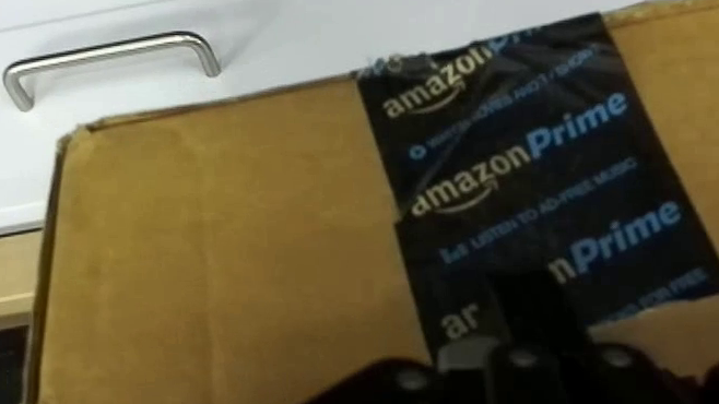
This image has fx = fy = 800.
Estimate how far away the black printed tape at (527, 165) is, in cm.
18.0
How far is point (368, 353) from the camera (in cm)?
16.5
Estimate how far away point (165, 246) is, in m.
0.18
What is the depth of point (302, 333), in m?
0.17
